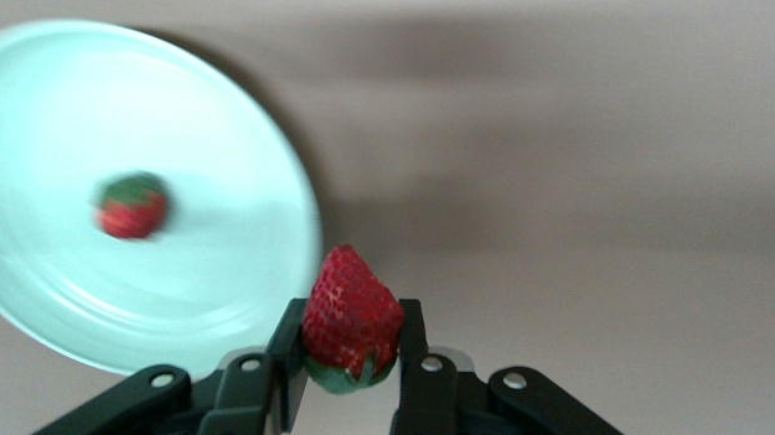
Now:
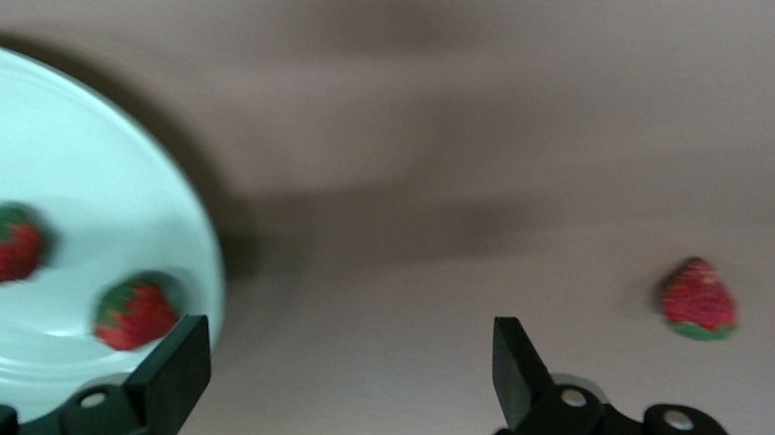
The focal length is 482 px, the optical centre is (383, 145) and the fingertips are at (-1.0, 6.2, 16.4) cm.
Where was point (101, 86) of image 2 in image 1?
[241, 81]
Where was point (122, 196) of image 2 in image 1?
[240, 177]
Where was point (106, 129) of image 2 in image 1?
[239, 117]
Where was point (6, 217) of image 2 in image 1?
[143, 183]
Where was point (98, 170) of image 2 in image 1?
[224, 152]
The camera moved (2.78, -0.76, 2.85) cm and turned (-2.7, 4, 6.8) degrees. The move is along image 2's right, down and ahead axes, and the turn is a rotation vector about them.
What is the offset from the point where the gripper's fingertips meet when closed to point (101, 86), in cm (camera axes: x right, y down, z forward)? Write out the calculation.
Match in image 1: (241, 81)
Lens distortion: small
Without the rotation = (241, 81) rotated by (2.7, -4, -6.8) degrees = (194, 76)
Shift in x = 194 - 101 = 93 px
Pixels from centre = 194 - 383 = -189 px
Depth = (focal length × move right - pixels from centre × move ahead) / shift = (482 × 2.78 - (-189) × 2.85) / 93 = (1339.96 - (-538.65)) / 93 = 1878.61 / 93 = 20.2 cm
Right of the camera ≈ -12.0 cm
Down from the camera ≈ -2.5 cm
Offset = (right, down, depth) - fingertips = (-12.0, -2.5, 20.2) - (-1.0, 6.2, 16.4) = (-11.0, -8.7, 3.8) cm
Would the fingertips close on that exact spot? no
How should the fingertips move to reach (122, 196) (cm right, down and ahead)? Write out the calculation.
Match in image 1: (240, 177)
Lens distortion: small
Without the rotation = (240, 177) rotated by (2.7, -4, -6.8) degrees = (207, 174)
Shift in x = 207 - 122 = 85 px
Pixels from centre = 207 - 383 = -176 px
Depth = (focal length × move right - pixels from centre × move ahead) / shift = (482 × 2.78 - (-176) × 2.85) / 85 = (1339.96 - (-501.6)) / 85 = 1841.56 / 85 = 21.7 cm
Right of the camera = (x - centre x) × depth / focal length = (122 - 383) × 21.7 / 482 = -11.8 cm
Down from the camera = (y - centre y) × depth / focal length = (196 - 145) × 21.7 / 482 = 2.3 cm
Offset = (right, down, depth) - fingertips = (-11.8, 2.3, 21.7) - (-1.0, 6.2, 16.4) = (-10.8, -3.9, 5.3) cm
Would the fingertips close on that exact spot? no
